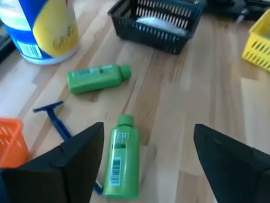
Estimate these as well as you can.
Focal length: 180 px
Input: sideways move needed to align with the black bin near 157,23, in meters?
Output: 0.033 m to the right
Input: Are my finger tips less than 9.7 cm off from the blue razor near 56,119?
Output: nope
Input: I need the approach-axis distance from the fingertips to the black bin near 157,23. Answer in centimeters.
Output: 25.8 cm
